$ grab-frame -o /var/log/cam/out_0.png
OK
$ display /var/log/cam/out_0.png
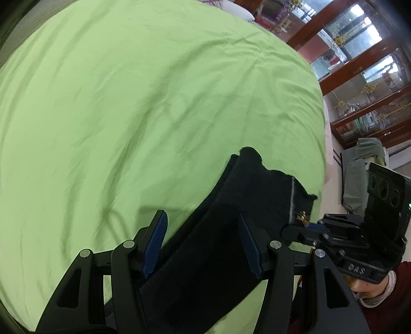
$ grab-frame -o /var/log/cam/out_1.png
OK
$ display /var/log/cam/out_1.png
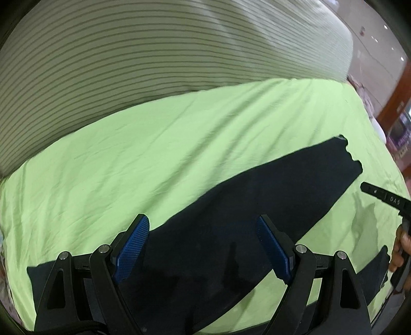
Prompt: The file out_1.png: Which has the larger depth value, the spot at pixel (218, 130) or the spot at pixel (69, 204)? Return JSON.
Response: {"value": "spot at pixel (218, 130)"}

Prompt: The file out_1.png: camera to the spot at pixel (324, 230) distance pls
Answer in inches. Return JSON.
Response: {"value_in": 7.3}

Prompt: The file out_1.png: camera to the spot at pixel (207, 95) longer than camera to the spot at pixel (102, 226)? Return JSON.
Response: {"value": true}

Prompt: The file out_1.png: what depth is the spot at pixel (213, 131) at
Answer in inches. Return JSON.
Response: {"value_in": 9.4}

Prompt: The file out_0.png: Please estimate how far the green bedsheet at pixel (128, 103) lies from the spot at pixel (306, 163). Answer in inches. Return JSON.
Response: {"value_in": 11.4}

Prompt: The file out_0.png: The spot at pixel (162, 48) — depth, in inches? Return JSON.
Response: {"value_in": 7.6}

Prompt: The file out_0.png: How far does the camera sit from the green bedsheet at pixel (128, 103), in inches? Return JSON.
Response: {"value_in": 6.5}

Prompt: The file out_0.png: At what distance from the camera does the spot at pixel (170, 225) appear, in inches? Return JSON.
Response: {"value_in": 5.9}

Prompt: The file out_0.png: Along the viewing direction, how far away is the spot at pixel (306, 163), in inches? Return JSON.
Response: {"value_in": 9.2}

